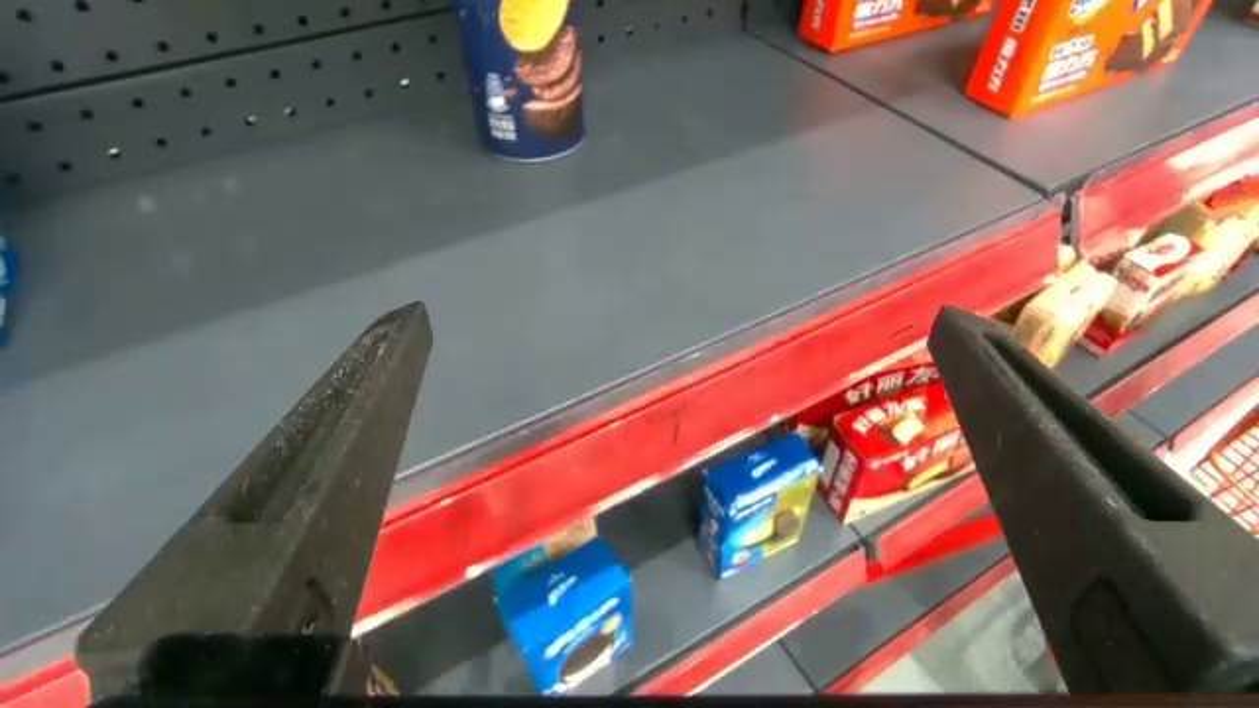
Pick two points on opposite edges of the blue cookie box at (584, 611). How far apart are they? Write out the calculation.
Real size ≈ 9.3 cm
Edge pixels: (517, 646), (629, 588)
Apparent size = √((629 − 517)² + (646 − 588)²) = 126 px
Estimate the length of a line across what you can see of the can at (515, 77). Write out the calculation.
Real size ≈ 6.2 cm
Edge pixels: (471, 84), (580, 69)
Apparent size = √((580 − 471)² + (84 − 69)²) = 110 px
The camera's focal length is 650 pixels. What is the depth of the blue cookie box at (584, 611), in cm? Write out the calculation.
Distance = focal length × real size / apparent size = 650 × 9.3 / 126 = 48.0 cm
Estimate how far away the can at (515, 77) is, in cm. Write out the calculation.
Distance = focal length × real size / apparent size = 650 × 6.2 / 110 = 36.6 cm
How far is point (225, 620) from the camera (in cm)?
6.7
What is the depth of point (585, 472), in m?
0.270
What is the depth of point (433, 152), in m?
0.397
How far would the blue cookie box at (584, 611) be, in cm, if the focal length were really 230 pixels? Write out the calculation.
Distance = focal length × real size / apparent size = 230 × 9.3 / 126 = 17.0 cm
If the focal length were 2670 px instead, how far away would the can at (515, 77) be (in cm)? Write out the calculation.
Distance = focal length × real size / apparent size = 2670 × 6.2 / 110 = 150.5 cm
